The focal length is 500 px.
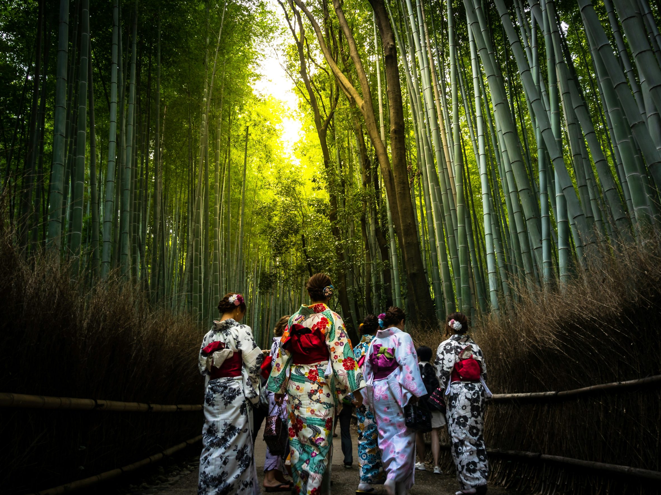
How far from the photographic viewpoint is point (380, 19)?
22.7 feet

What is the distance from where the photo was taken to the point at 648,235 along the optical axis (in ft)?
6.92

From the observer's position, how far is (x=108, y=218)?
14.4 feet

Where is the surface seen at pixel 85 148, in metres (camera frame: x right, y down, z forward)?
(-1.98, -0.80, 4.04)

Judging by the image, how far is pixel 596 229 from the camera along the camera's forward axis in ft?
8.77

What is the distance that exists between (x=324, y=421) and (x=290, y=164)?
1366cm

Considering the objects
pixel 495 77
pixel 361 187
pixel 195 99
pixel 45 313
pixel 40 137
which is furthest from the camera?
pixel 361 187

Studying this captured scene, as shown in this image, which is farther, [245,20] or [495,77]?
[245,20]

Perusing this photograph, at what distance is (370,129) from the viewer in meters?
7.58

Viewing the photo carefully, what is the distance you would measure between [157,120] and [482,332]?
5.12 meters

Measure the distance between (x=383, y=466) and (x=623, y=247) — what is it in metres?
1.73

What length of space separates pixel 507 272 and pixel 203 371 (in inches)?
102

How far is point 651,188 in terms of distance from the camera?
258cm

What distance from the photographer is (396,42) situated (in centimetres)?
786

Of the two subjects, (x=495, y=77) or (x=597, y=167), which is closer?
(x=597, y=167)

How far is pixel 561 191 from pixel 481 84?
2186mm

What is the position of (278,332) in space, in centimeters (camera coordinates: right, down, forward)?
(-39, 63, 371)

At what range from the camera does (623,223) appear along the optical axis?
2.52 metres

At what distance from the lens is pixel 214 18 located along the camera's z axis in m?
8.60

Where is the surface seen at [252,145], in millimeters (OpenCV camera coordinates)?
(-2149, -2818, 13754)

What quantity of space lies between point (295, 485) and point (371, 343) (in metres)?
1.03

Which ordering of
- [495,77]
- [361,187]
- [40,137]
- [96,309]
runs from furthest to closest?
[361,187], [40,137], [495,77], [96,309]
